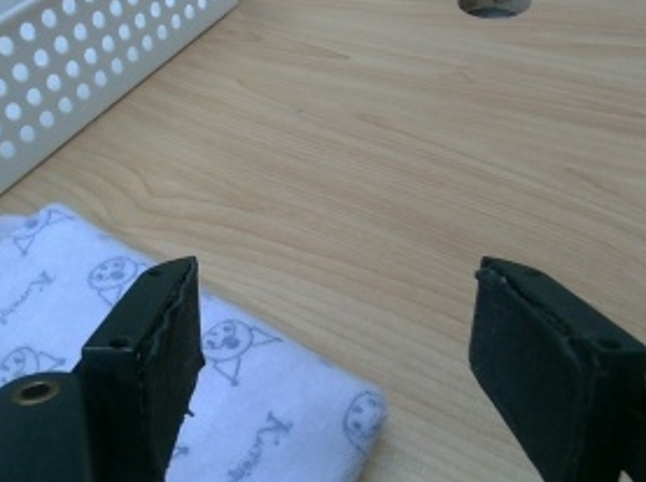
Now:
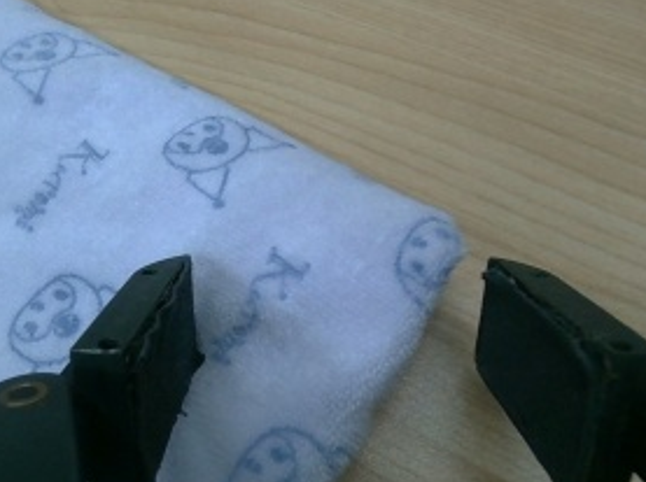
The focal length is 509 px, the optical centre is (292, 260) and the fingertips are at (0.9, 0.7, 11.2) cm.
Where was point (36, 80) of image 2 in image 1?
[113, 295]
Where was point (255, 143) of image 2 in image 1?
[256, 339]
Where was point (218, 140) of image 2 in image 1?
[232, 338]
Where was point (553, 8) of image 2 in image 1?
[455, 228]
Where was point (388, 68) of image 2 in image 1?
[345, 272]
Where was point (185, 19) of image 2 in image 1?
[205, 233]
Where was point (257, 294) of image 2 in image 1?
[260, 441]
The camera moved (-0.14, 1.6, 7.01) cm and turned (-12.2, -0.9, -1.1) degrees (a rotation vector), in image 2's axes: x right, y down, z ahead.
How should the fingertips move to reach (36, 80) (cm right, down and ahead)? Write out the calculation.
Same point in image 1: (113, 295)
Lens distortion: small
With the camera's turn undone = (113, 295) rotated by (12.2, 0.9, 1.1) degrees = (121, 183)
Disparity in y = 183 − 80 = 103 px
Pixels from centre = 183 − 260 = -77 px
Depth = (focal length × move down − pixels from centre × move ahead) / disparity = (509 × 1.6 − (-77) × 7.01) / 103 = (814.4 − (-539.77)) / 103 = 1354.17 / 103 = 13.1 cm
Right of the camera = (x − centre x) × depth / focal length = (36 − 292) × 13.1 / 509 = -6.6 cm
Down from the camera = (y − centre y) × depth / focal length = (80 − 260) × 13.1 / 509 = -4.6 cm
From the fingertips = (right, down, depth) − fingertips = (-6.6, -4.6, 13.1) − (0.9, 0.7, 11.2) = (-7.5, -5.3, 1.9) cm
If I closed now, would that point be between the fingertips? no
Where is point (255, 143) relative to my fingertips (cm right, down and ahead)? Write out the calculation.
Same point in image 1: (256, 339)
Lens distortion: small
With the camera's turn undone = (256, 339) rotated by (12.2, 0.9, 1.1) degrees = (264, 229)
Disparity in y = 229 − 143 = 86 px
Pixels from centre = 229 − 260 = -31 px
Depth = (focal length × move down − pixels from centre × move ahead) / disparity = (509 × 1.6 − (-31) × 7.01) / 86 = (814.4 − (-217.31)) / 86 = 1031.71 / 86 = 12.0 cm
Right of the camera = (x − centre x) × depth / focal length = (255 − 292) × 12.0 / 509 = -0.9 cm
Down from the camera = (y − centre y) × depth / focal length = (143 − 260) × 12.0 / 509 = -2.8 cm
From the fingertips = (right, down, depth) − fingertips = (-0.9, -2.8, 12.0) − (0.9, 0.7, 11.2) = (-1.8, -3.5, 0.8) cm
If I closed now, would that point be between the fingertips? no
